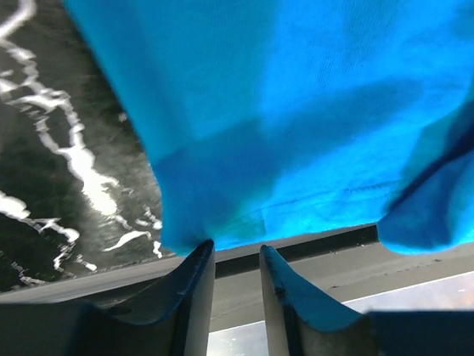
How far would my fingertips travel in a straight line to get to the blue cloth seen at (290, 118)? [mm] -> Roughly 71 mm
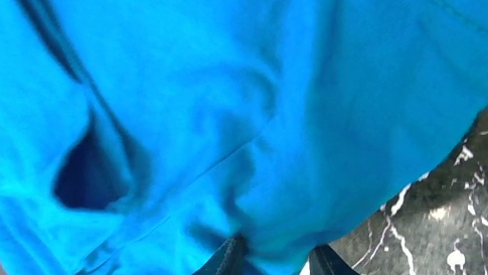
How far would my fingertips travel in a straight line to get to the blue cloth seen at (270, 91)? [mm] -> Roughly 58 mm
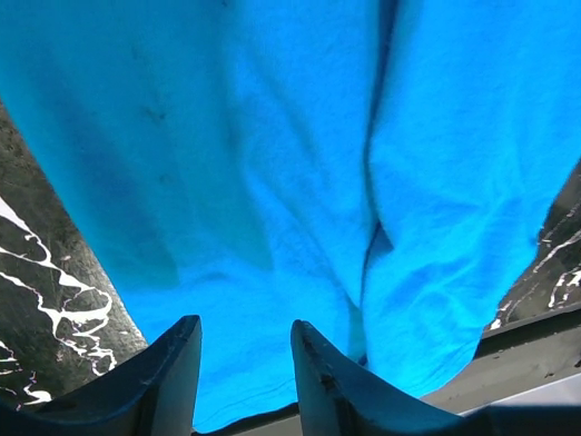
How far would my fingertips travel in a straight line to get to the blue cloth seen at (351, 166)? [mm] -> Roughly 63 mm
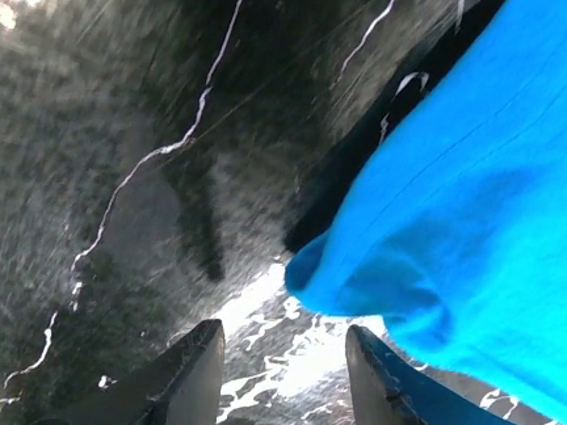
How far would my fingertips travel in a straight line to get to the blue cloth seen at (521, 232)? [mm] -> Roughly 69 mm
